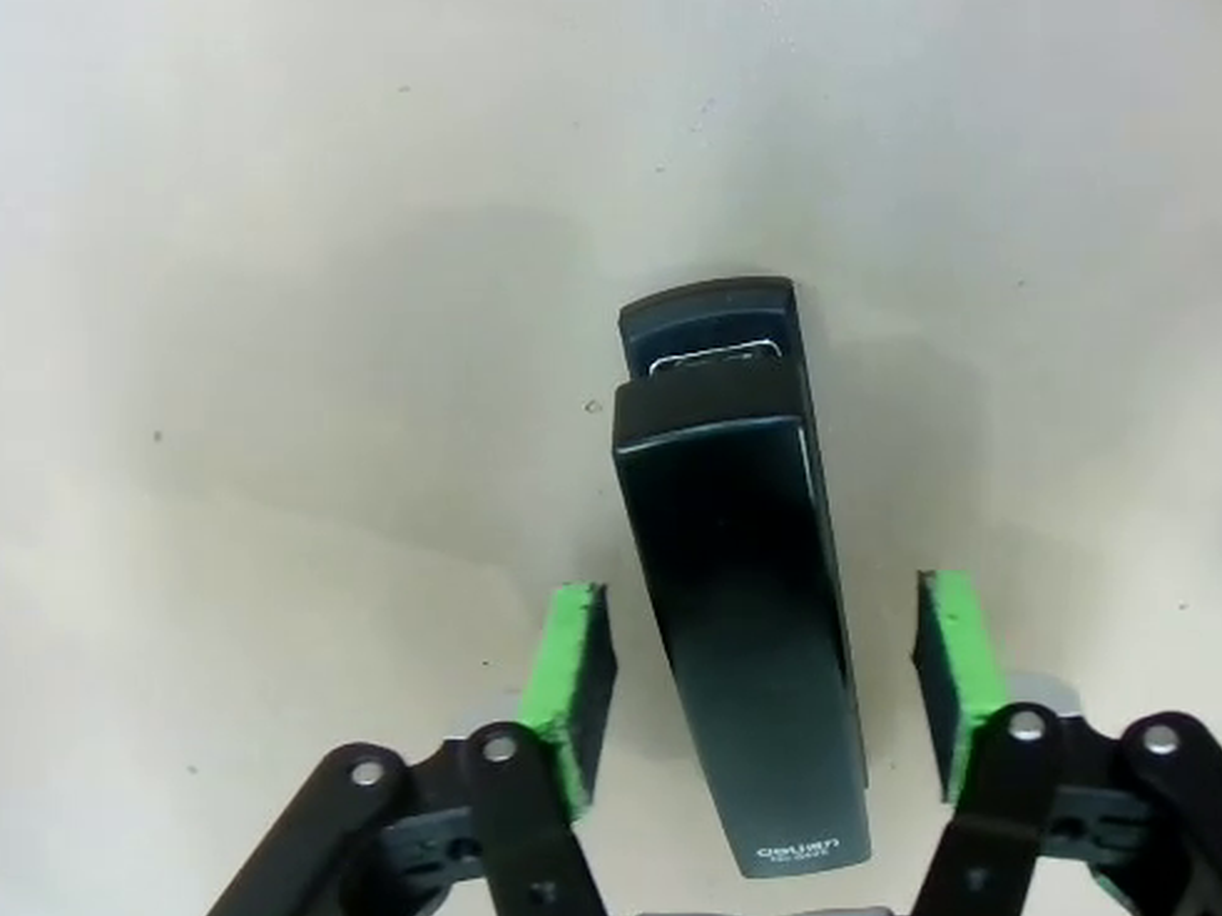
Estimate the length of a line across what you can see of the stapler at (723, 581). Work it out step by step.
Real size ≈ 2.8 cm
Endpoints: (647, 594), (836, 564)
Size in pixels = sqrt((836 - 647)^2 + (594 - 564)^2) = 191 px
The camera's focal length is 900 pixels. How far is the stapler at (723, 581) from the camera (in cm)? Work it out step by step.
Distance from the camera = focal length * real size / size in pixels = 900 * 2.8 / 191 = 13.2 cm
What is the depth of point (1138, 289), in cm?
16.7
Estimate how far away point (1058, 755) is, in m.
0.095
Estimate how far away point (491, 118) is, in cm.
15.9
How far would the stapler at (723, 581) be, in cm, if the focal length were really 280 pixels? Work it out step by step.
Distance from the camera = focal length * real size / size in pixels = 280 * 2.8 / 191 = 4.1 cm
